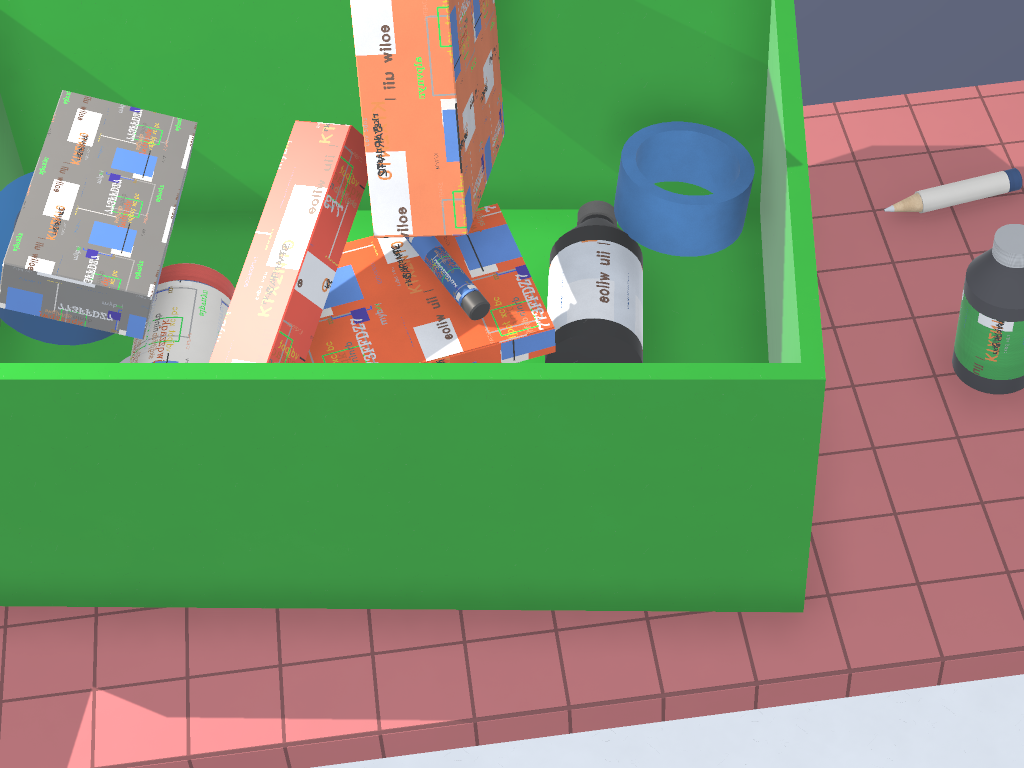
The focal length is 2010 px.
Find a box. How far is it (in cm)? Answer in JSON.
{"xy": [295, 247], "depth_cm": 125.0}
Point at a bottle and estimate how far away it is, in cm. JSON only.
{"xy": [596, 291], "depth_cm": 140.9}
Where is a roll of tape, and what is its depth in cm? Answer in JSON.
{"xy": [690, 164], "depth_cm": 149.9}
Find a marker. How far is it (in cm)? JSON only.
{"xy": [451, 276], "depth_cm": 129.3}
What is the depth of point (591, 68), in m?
1.470
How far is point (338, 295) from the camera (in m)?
1.308
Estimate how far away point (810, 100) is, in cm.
182.3
